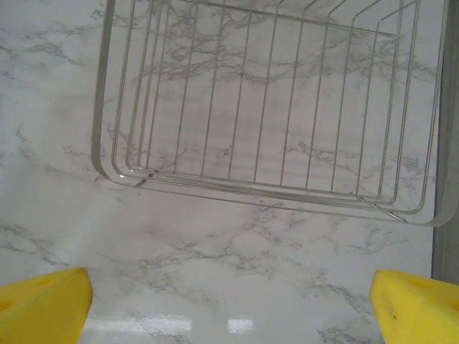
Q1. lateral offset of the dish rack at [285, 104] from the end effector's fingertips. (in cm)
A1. 6.5 cm right

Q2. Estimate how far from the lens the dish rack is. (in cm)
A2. Approximately 34.6 cm

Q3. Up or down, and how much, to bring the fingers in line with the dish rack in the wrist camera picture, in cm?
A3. 0.6 cm up

